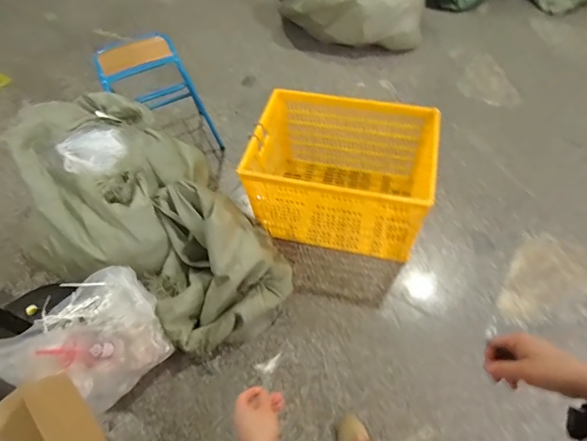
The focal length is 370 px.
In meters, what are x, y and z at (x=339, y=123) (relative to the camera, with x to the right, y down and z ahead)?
(0.208, -0.434, 1.620)

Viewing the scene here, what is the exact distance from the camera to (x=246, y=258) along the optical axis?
1342 mm

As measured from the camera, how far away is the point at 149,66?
156.6 centimetres

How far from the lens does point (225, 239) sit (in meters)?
1.334

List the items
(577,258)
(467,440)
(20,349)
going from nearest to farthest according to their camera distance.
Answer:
(20,349) < (467,440) < (577,258)

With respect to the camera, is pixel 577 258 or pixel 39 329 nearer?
pixel 39 329

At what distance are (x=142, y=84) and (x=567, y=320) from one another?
2.428m

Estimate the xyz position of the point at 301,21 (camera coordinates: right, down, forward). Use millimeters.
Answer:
(51, -1243, 2280)

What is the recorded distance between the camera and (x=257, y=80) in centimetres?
227.9

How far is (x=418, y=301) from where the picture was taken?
1.386 metres

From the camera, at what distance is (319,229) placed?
151.2cm

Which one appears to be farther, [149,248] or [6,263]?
[6,263]

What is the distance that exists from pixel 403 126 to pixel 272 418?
4.190 ft

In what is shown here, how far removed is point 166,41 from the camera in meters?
1.554

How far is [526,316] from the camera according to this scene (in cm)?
131.6

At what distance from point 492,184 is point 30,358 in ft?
6.061

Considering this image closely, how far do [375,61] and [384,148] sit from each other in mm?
975

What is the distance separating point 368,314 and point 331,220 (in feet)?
1.289

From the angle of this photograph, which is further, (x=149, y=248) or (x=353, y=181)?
(x=353, y=181)

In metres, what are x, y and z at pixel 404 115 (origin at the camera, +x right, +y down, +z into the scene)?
(0.451, -0.425, 1.458)

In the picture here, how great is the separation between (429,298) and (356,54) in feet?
5.489

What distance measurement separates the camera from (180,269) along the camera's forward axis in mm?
1425

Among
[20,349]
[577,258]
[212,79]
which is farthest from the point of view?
[212,79]
